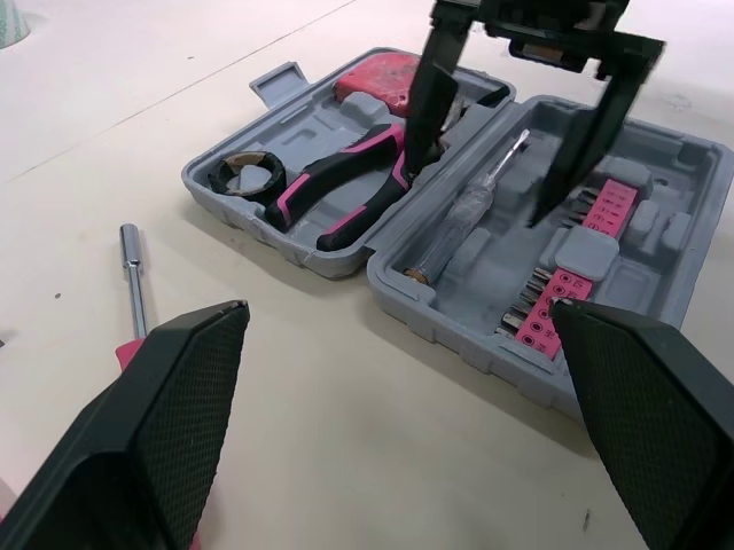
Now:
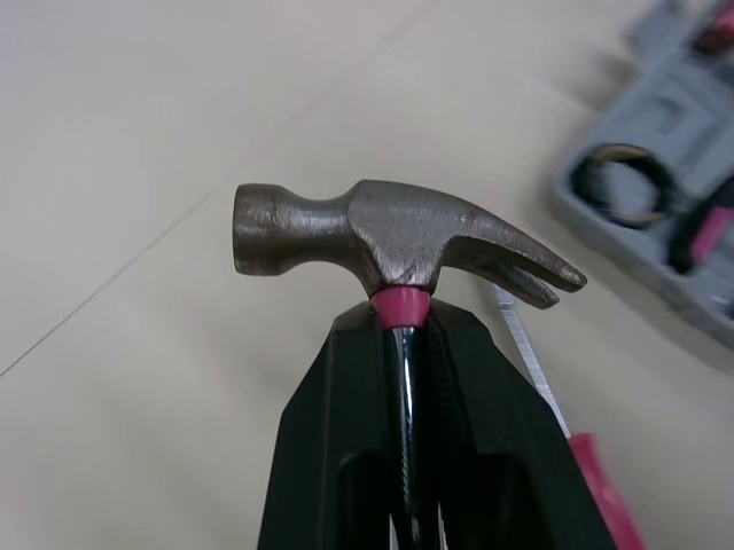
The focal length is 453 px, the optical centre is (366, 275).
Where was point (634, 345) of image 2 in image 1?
[238, 279]
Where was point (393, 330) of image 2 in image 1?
on the gripper
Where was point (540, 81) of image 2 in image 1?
[221, 132]
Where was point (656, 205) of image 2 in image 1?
[267, 184]
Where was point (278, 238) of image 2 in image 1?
out of view
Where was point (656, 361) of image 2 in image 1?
[253, 288]
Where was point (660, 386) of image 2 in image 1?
[251, 305]
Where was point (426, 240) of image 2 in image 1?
out of view
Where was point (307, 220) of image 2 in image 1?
out of view
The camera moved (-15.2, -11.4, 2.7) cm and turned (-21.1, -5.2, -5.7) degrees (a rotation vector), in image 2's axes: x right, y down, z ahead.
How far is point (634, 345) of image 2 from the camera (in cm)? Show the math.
Match in image 1: (238, 279)
Lens distortion: small
With the camera's turn undone = (238, 279) rotated by (21.1, 5.2, 5.7) degrees = (283, 95)
Disparity in x = 283 − 634 = -351 px
Pixels from centre = 283 − 366 = -83 px
Depth = (focal length × move right − pixels from centre × move ahead) / disparity = (453 × (-15.2) − (-83) × 2.7) / (-351) = (-6885.6 − (-224.1)) / (-351) = -6661.5 / (-351) = 19.0 cm
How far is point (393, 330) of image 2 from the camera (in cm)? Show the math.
Match in image 1: it moves with the camera, so can't triangulate
Depth by eye ≈ 8.6 cm
